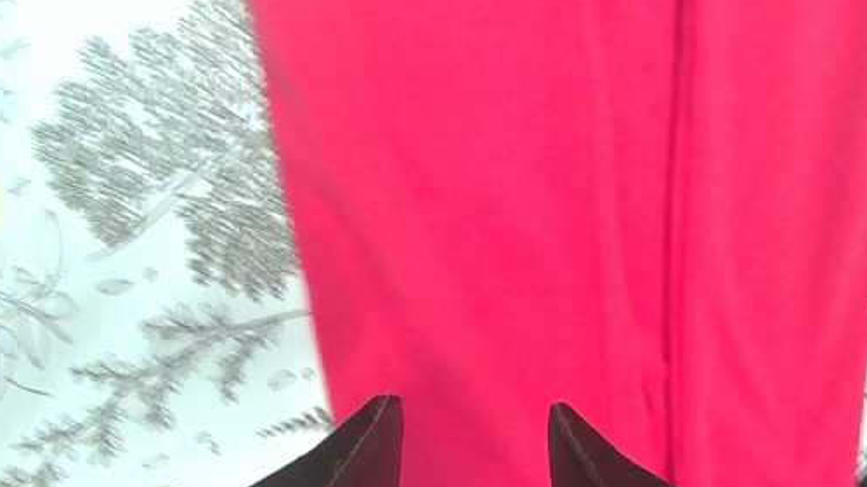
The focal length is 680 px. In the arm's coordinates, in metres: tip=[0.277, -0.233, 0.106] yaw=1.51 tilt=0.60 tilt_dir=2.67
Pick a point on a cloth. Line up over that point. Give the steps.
Cloth: pixel (586, 139)
Spot straight below the gripper: (404, 303)
Offset right in the picture ≈ 0.063 m
Offset up in the picture ≈ 0.052 m
Picture right, in the arm's axes = (cos(yaw), sin(yaw)) = (cos(1.51), sin(1.51)) = (0.061, 0.998)
Picture up, in the arm's axes = (-sin(yaw), cos(yaw)) = (-0.998, 0.061)
Move = offset right · picture right + offset up · picture up = 0.063 · (0.061, 0.998) + 0.052 · (-0.998, 0.061) = (-0.048, 0.066) m
New position = tip + move = (0.277, -0.233) + (-0.048, 0.066) = (0.229, -0.167) m
Distance to move = √((-0.048)² + 0.066²) = 0.082 m
Lined up before the move (within 0.02 m)? 0.082 ≥ 0.02, so no
